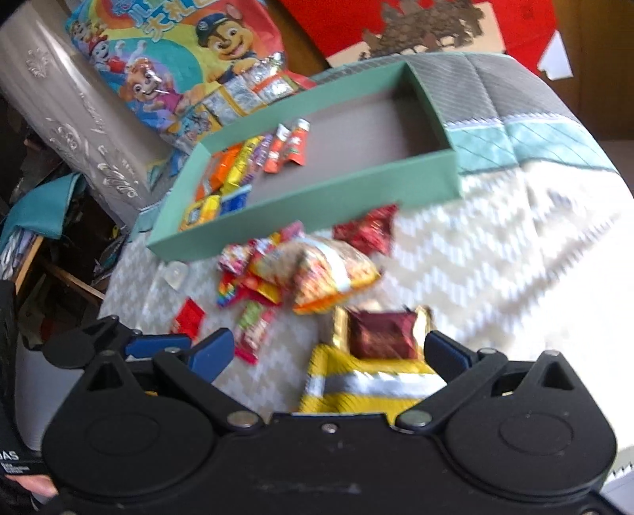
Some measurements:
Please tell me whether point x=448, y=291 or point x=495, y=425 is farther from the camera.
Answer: point x=448, y=291
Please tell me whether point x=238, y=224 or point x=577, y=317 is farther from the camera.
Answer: point x=238, y=224
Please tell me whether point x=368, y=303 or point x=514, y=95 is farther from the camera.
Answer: point x=514, y=95
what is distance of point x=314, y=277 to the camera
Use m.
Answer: about 0.213 m
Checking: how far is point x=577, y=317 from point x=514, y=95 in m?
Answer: about 0.302 m
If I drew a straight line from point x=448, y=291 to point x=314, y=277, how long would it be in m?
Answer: about 0.104 m
